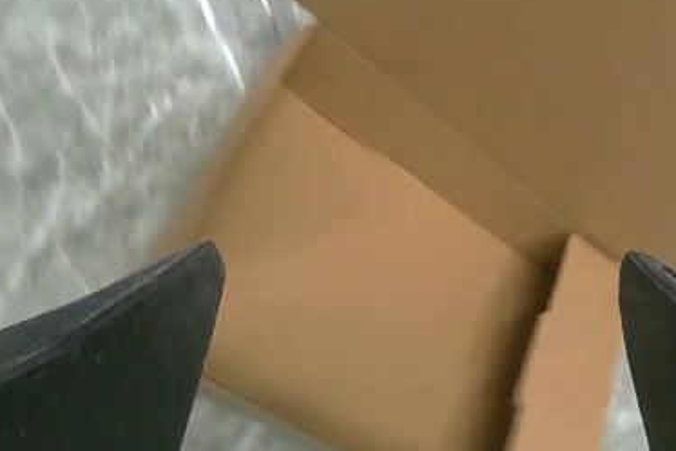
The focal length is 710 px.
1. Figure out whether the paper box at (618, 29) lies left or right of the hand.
right
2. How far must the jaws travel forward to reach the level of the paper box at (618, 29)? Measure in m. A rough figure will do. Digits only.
0.15
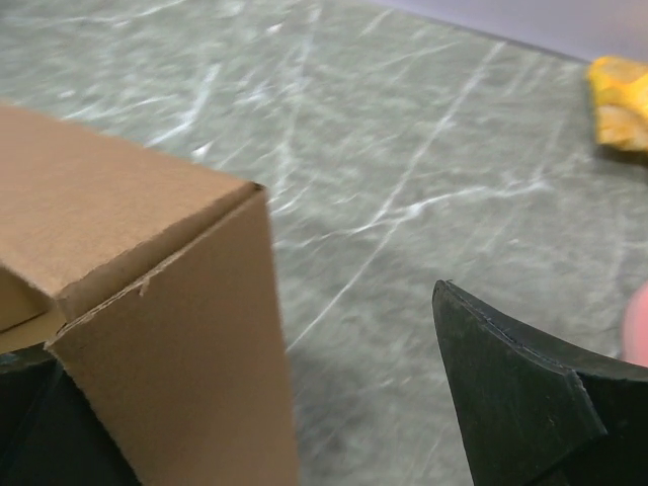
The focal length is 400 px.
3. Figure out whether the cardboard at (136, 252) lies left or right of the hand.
left
